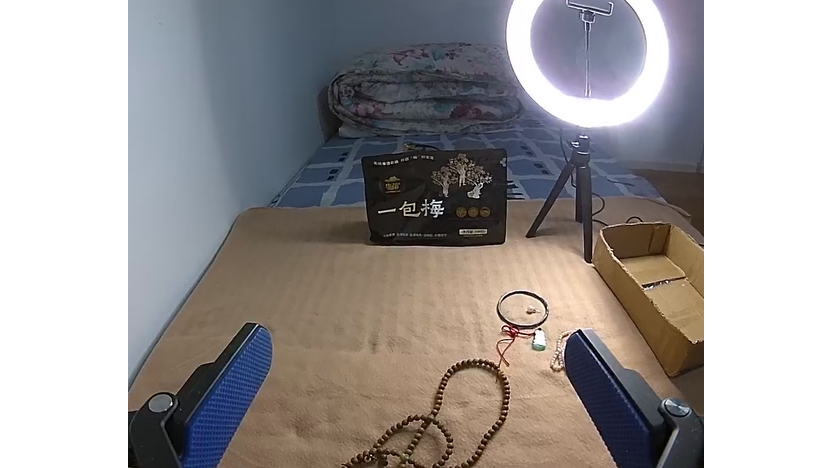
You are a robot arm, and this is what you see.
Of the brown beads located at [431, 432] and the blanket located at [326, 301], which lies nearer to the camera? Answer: Should be the brown beads.
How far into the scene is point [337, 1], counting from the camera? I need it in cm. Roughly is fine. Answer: I'd say 136 cm.
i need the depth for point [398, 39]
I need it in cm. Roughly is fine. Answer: The depth is 146 cm.
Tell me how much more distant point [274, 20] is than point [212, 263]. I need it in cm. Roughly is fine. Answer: Estimated 22 cm.
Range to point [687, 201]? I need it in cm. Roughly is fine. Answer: Close to 143 cm.
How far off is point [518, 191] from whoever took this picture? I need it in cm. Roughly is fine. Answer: Somewhere near 81 cm.
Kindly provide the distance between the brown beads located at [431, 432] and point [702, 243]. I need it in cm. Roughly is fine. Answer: Roughly 65 cm in a straight line.
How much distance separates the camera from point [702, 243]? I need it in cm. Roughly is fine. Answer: Approximately 56 cm.
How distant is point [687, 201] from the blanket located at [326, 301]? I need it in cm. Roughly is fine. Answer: Approximately 181 cm.
